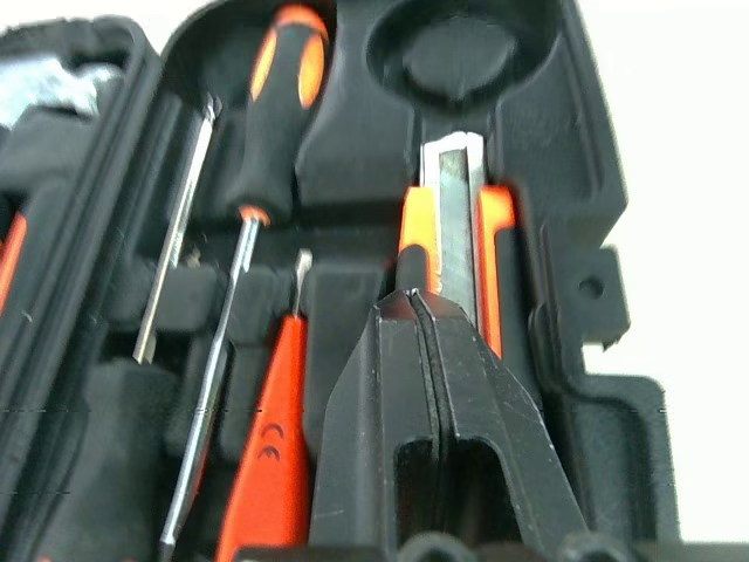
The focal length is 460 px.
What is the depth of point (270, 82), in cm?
15.3
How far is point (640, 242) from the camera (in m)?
0.13
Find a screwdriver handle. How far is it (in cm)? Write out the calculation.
Pixel: (289, 64)
Endpoints: (247, 106), (308, 120)
Apparent size = sqrt((308 - 247)**2 + (120 - 106)**2) = 63 px
Actual size ~ 2.1 cm
Depth = focal length * actual size / apparent size = 460 * 2.1 / 63 = 15.3 cm
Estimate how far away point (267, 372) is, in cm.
11.8
